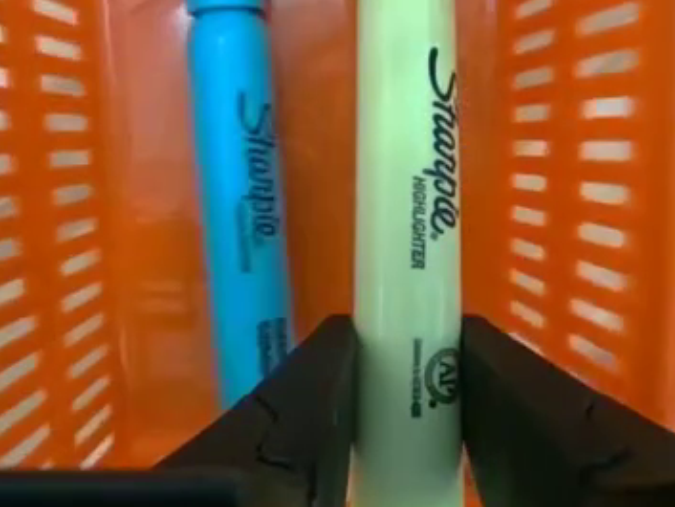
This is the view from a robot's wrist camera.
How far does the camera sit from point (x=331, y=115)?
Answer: Roughly 13.8 centimetres
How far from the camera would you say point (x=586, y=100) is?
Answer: Roughly 10.6 centimetres
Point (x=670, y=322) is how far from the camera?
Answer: Roughly 9.2 centimetres
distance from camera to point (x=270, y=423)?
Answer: Roughly 6.8 centimetres
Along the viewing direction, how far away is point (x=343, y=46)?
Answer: Roughly 13.5 centimetres
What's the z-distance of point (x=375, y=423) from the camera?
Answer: Roughly 9.4 centimetres
